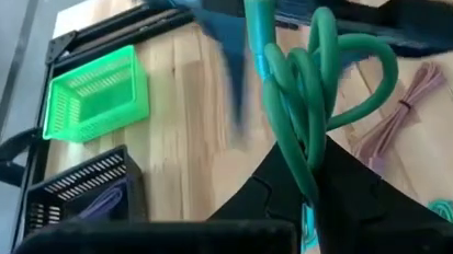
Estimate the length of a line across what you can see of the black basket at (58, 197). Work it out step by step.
Actual size ≈ 15.8 cm
Edge pixels: (27, 197), (142, 182)
Apparent size = sqrt((142 - 27)^2 + (197 - 182)^2) = 116 px
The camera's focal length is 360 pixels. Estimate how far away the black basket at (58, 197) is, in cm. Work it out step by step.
Distance from the camera = focal length * actual size / apparent size = 360 * 15.8 / 116 = 49.0 cm
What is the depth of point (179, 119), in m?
0.523
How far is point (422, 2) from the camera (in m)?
0.187
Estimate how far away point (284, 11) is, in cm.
19.8
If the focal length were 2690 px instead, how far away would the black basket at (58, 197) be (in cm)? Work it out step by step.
Distance from the camera = focal length * actual size / apparent size = 2690 * 15.8 / 116 = 366.4 cm
